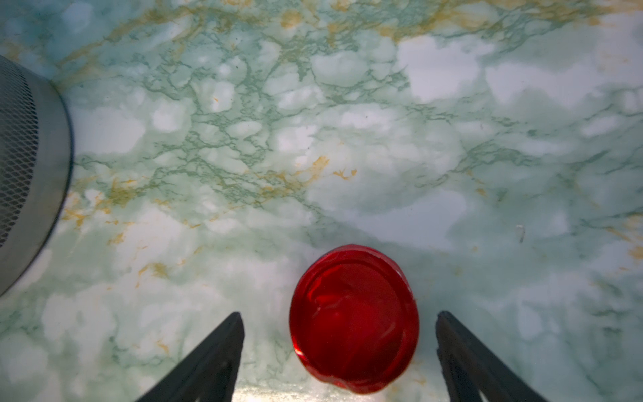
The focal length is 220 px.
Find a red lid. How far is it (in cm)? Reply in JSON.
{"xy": [353, 309], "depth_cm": 9.7}
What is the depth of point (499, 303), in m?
0.111
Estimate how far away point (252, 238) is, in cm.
13.4
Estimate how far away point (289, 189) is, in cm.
13.6
